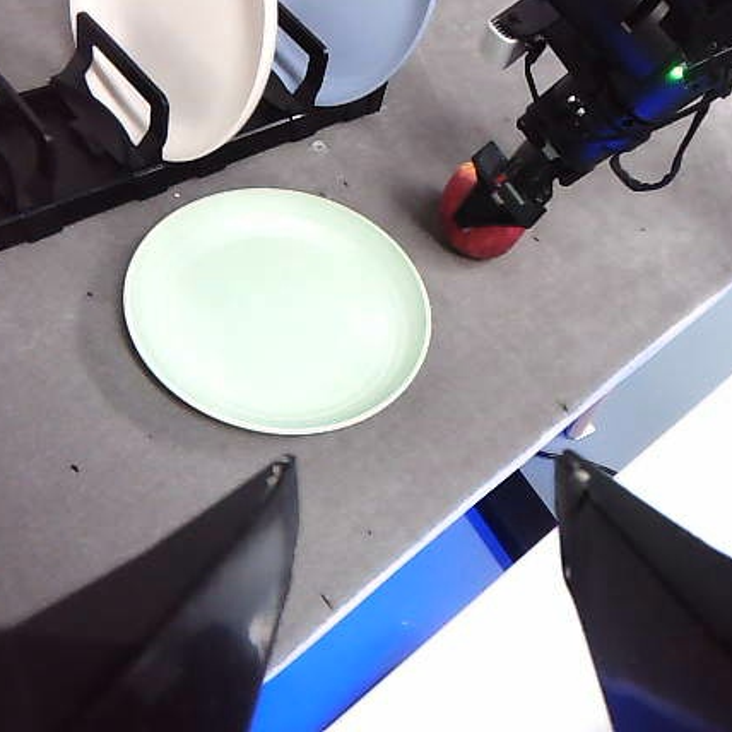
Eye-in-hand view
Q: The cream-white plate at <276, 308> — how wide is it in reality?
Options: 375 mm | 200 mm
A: 200 mm
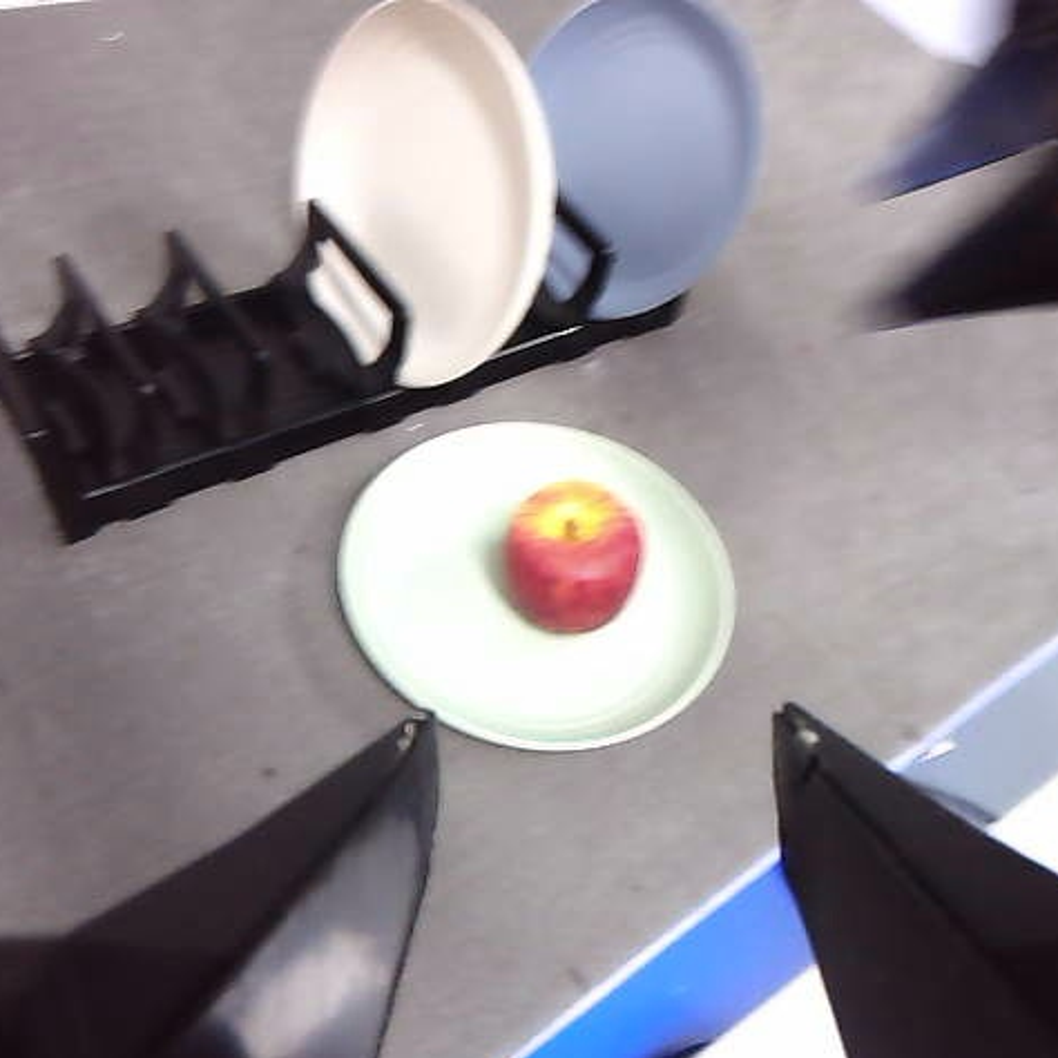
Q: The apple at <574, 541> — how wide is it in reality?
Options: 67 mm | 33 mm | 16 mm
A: 67 mm
